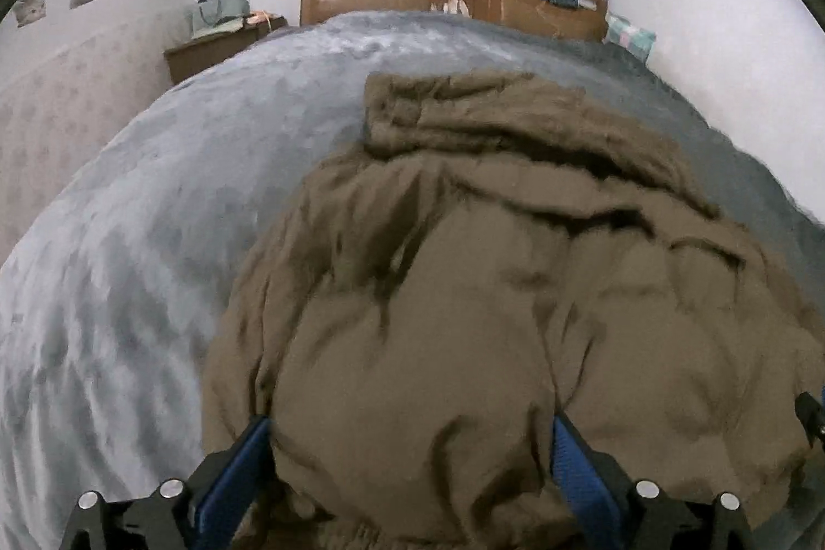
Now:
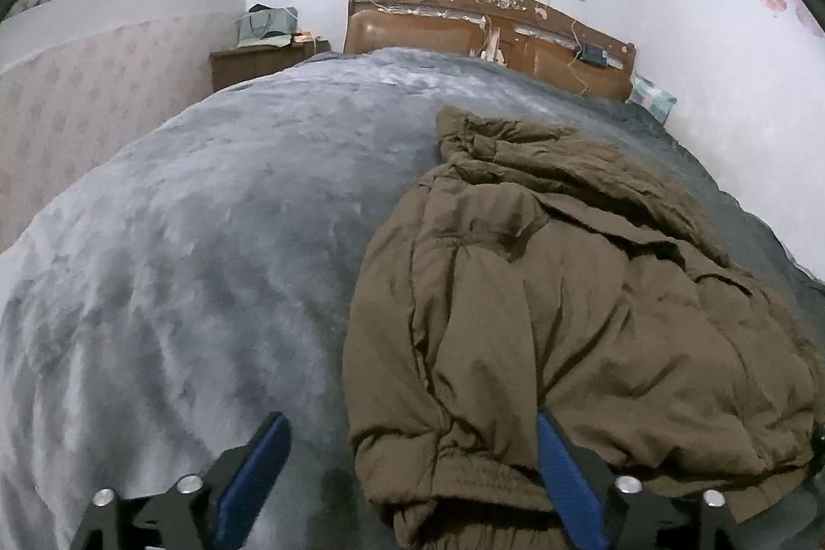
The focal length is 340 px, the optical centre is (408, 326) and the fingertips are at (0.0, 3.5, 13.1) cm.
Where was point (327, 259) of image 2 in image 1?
[215, 286]
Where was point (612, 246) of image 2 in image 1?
[541, 228]
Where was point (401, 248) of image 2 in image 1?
[260, 279]
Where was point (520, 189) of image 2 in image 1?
[423, 163]
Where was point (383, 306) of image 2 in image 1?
[231, 353]
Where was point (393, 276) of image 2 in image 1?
[246, 316]
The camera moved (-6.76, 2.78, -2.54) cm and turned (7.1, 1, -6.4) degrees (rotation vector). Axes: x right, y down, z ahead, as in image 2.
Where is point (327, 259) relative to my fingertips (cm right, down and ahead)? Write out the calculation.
Same point in image 1: (215, 286)
Lens distortion: too large to triangulate
Depth ≈ 20.8 cm
Right of the camera ≈ -5.1 cm
Down from the camera ≈ -4.2 cm
Offset = (right, down, depth) − fingertips = (-5.1, -4.2, 20.8) − (0.0, 3.5, 13.1) = (-5.1, -7.7, 7.7) cm
Would the fingertips close on that exact spot? no
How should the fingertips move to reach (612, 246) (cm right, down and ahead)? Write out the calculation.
Same point in image 1: (541, 228)
Lens distortion: too large to triangulate
Depth ≈ 20.6 cm
Right of the camera ≈ 14.5 cm
Down from the camera ≈ -5.6 cm
Offset = (right, down, depth) − fingertips = (14.5, -5.6, 20.6) − (0.0, 3.5, 13.1) = (14.5, -9.1, 7.5) cm
Would the fingertips close on that exact spot? no
